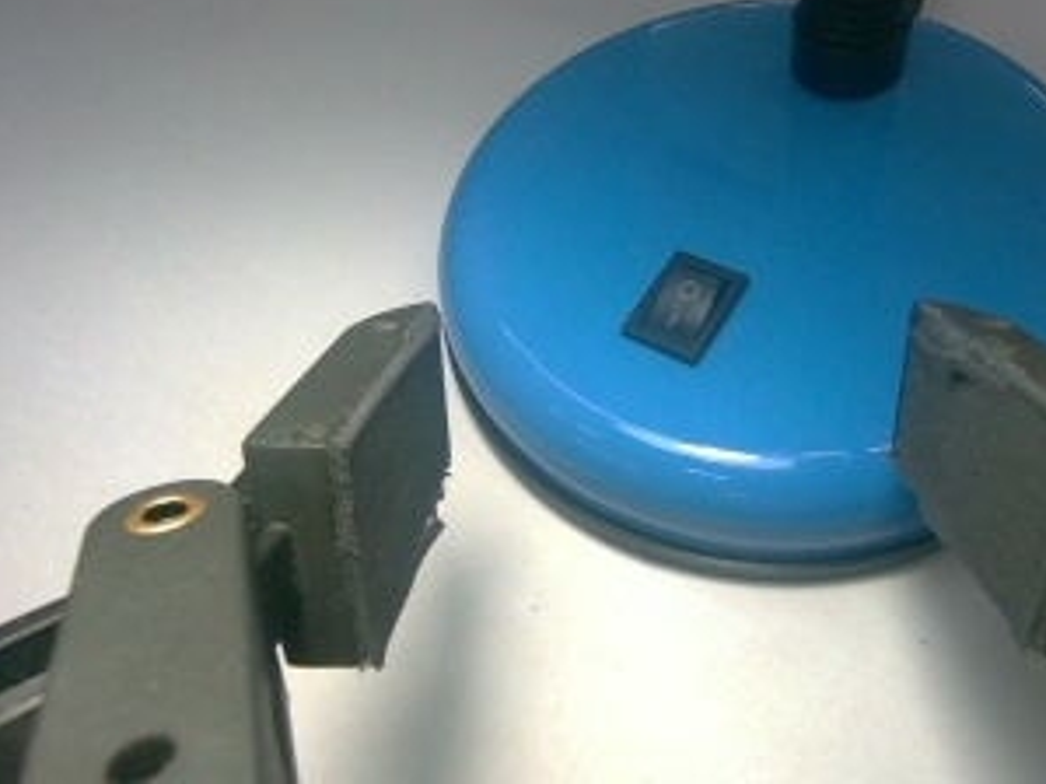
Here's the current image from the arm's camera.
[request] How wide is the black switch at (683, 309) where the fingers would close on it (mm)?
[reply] roughly 14mm
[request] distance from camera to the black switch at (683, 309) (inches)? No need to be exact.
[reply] roughly 5in
